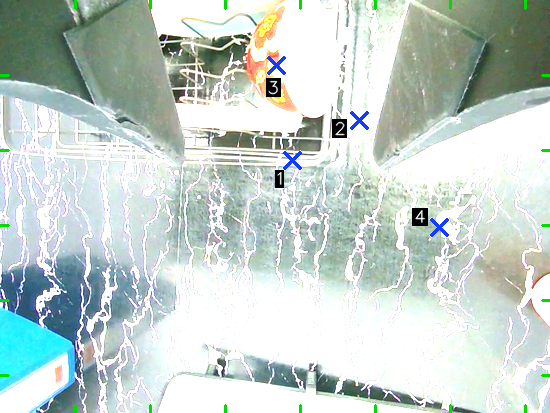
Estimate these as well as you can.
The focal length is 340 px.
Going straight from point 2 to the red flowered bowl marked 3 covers 15.1 cm.
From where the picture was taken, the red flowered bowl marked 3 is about 29.7 cm away.
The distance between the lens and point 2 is 40.6 cm.
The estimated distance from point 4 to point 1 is 19.4 cm.
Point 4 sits 39.2 cm from the camera.
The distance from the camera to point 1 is 43.1 cm.
